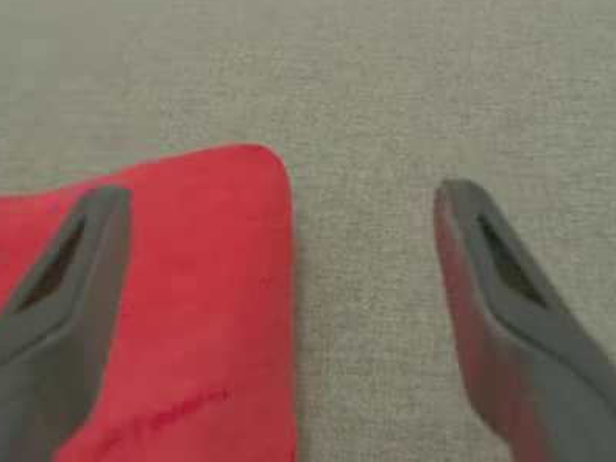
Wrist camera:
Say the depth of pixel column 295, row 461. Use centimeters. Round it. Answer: About 19 centimeters.
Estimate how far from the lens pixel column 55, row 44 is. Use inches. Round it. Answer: Somewhere near 14 inches.
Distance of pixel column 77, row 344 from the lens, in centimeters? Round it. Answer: Its depth is about 9 centimeters.
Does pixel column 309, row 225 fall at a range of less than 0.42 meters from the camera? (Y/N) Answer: Y.
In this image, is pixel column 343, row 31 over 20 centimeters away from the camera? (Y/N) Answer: Y.
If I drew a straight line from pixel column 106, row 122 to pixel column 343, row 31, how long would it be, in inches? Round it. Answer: About 4 inches.
